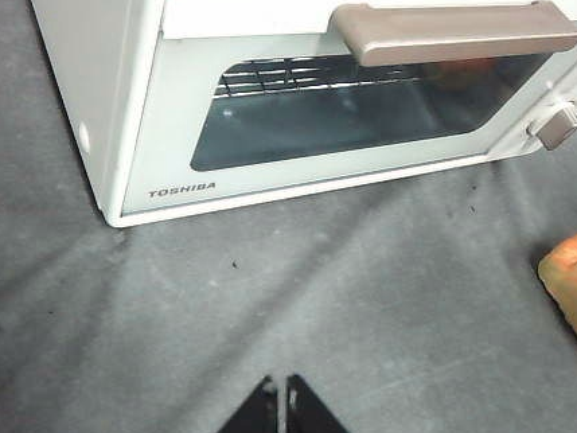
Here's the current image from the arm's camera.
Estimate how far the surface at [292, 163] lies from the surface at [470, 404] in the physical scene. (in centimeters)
20.2 cm.
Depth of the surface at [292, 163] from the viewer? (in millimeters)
381 mm.
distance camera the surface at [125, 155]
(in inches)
11.9 in.
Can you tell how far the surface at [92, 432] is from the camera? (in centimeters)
32.0 cm.
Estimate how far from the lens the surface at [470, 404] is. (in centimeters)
40.8 cm.
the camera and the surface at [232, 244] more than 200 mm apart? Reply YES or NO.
YES.
